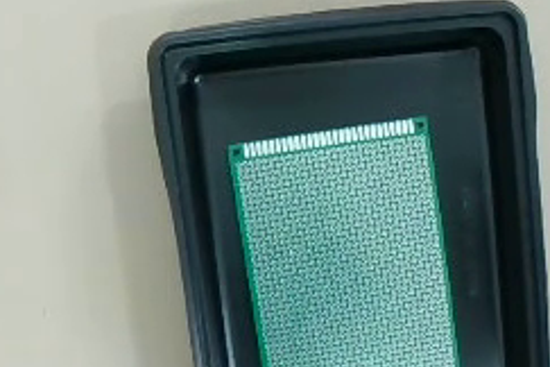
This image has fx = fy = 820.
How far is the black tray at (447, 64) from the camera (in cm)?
30.6
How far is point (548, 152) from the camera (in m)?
0.318
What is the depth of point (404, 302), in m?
0.324
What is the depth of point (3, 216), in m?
0.324
